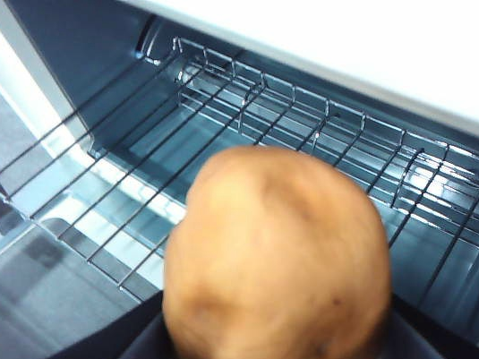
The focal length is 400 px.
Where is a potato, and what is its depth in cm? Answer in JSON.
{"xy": [274, 287], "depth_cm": 8.2}
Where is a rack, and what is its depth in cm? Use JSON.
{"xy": [284, 115], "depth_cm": 30.6}
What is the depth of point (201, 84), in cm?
32.2
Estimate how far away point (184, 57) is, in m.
0.309
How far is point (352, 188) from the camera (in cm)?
10.0
